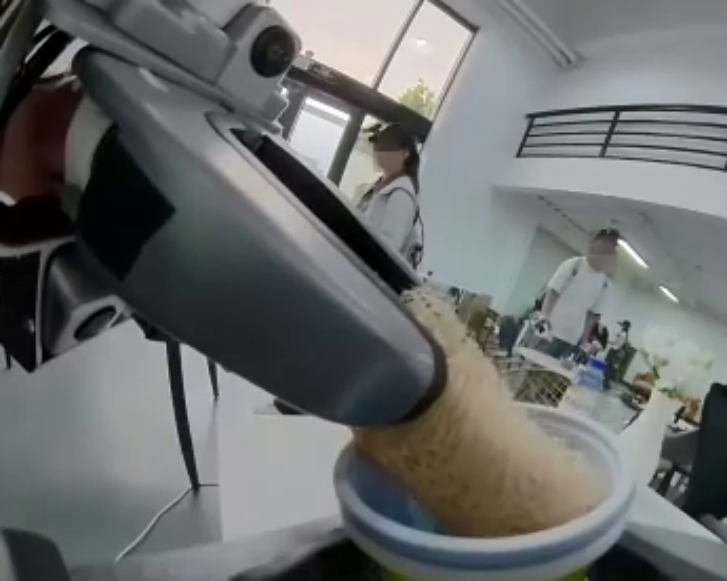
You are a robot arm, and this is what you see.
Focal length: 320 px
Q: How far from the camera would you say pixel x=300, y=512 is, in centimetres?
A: Roughly 28.6 centimetres.
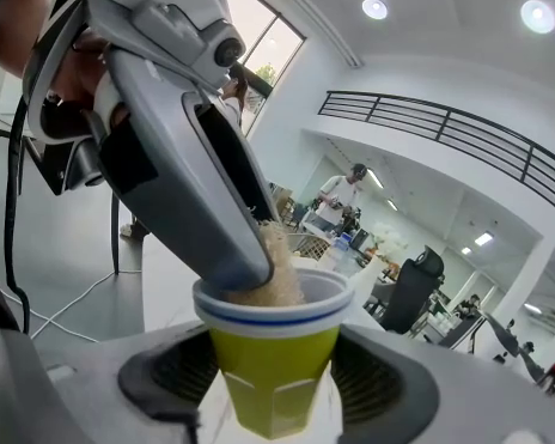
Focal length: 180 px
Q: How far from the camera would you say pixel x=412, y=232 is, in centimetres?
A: Roughly 538.4 centimetres.
